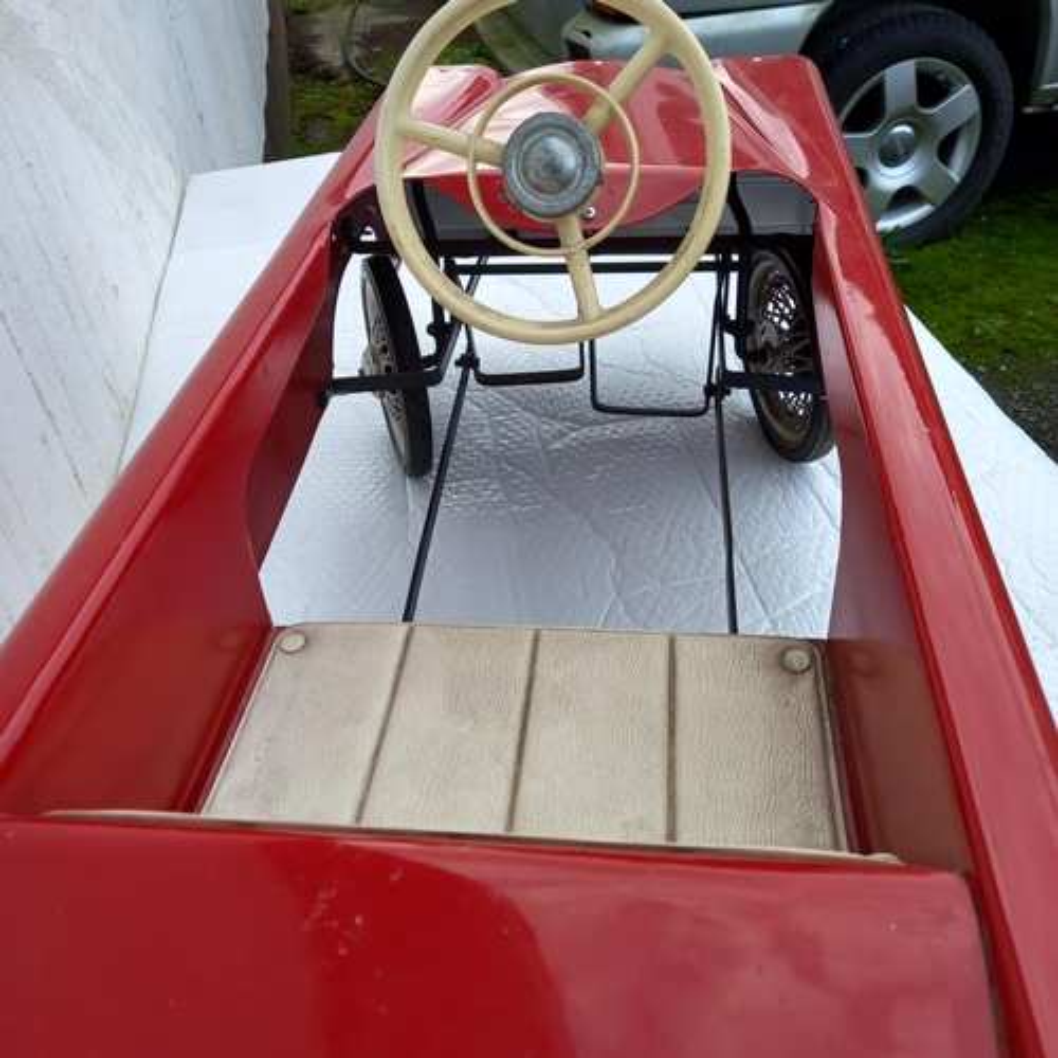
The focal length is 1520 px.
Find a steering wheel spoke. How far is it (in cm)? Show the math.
Pixel: (449, 140)
Opposite edges: (398, 123), (502, 157)
Apparent size = sqrt((502 - 398)^2 + (157 - 123)^2) = 109 px
True size ≈ 6.2 cm
Distance = focal length * true size / apparent size = 1520 * 6.2 / 109 = 86.5 cm
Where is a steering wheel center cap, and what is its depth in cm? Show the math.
Pixel: (553, 166)
Opposite edges: (542, 219), (561, 115)
Apparent size = sqrt((561 - 542)^2 + (219 - 115)^2) = 106 px
True size ≈ 5.7 cm
Distance = focal length * true size / apparent size = 1520 * 5.7 / 106 = 81.7 cm
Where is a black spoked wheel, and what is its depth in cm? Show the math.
Pixel: (392, 360)
Opposite edges: (373, 257), (420, 477)
Apparent size = sqrt((420 - 373)^2 + (477 - 257)^2) = 225 px
True size ≈ 17.7 cm
Distance = focal length * true size / apparent size = 1520 * 17.7 / 225 = 119.6 cm
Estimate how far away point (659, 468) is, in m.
1.257
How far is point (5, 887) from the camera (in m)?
0.683
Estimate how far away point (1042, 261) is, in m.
1.632
